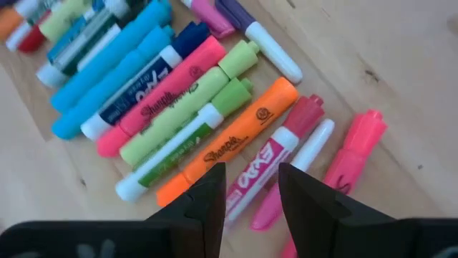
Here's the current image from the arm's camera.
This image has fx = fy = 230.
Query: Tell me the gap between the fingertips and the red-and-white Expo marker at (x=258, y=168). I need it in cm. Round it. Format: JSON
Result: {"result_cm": 4}
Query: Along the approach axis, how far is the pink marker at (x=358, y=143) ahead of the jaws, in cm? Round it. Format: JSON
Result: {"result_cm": 3}
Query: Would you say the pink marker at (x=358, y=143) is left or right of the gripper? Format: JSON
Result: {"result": "right"}
